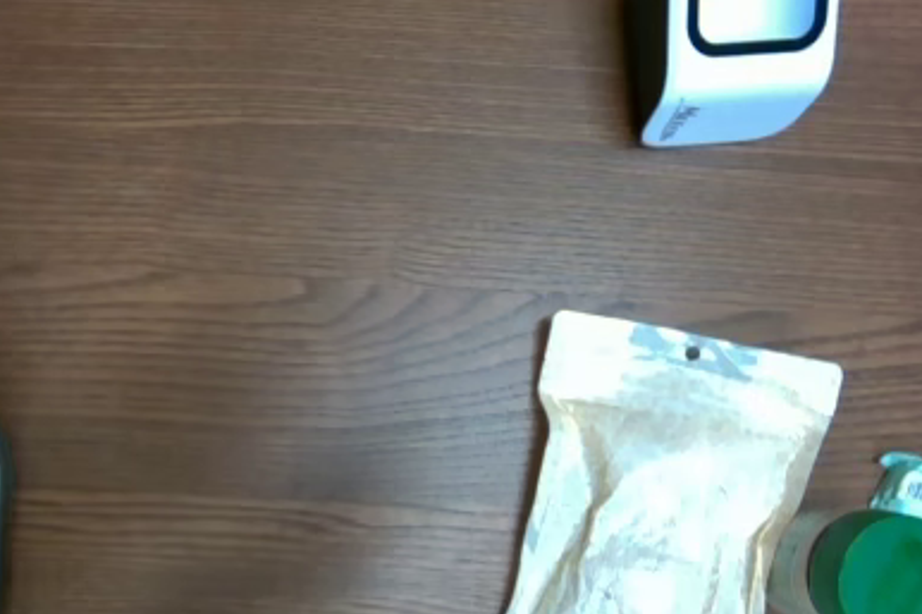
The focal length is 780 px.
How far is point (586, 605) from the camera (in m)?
0.411
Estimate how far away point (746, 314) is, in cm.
44.8
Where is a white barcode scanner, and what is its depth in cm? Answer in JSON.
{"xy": [732, 46], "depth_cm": 38.4}
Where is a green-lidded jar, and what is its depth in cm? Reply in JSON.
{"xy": [868, 565], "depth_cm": 36.0}
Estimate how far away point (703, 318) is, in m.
0.446
